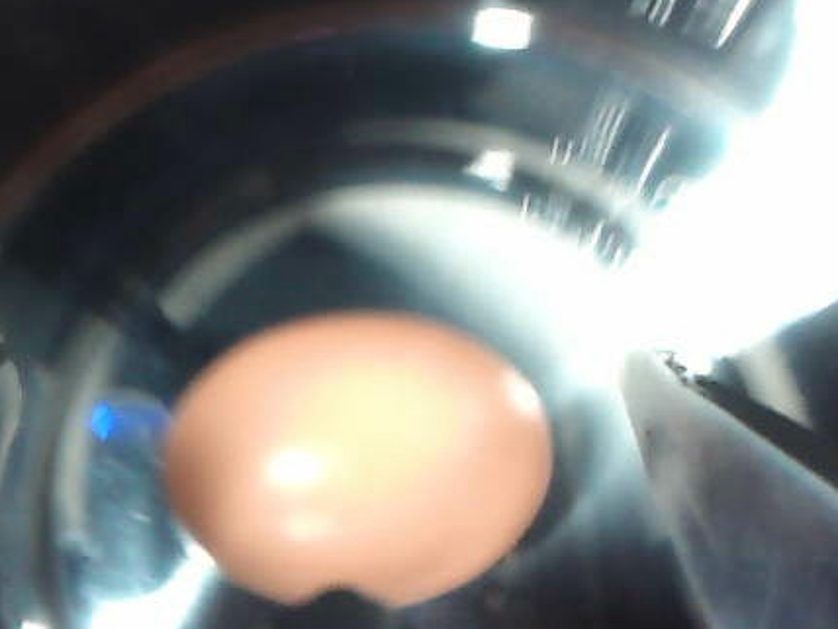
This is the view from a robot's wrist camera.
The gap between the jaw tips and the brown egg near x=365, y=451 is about 0.027 m.
